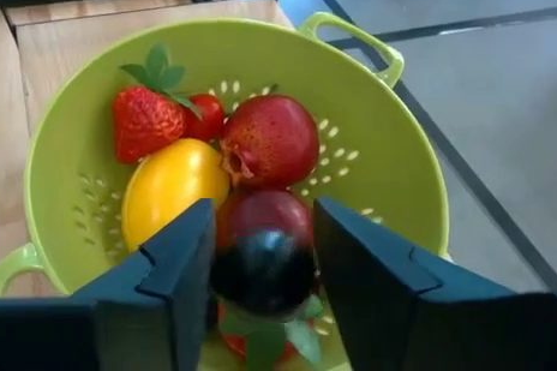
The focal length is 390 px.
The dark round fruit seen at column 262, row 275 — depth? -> The dark round fruit seen at column 262, row 275 sits about 89mm away.
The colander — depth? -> The colander sits about 190mm away.
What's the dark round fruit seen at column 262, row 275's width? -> Best guess: 23mm.
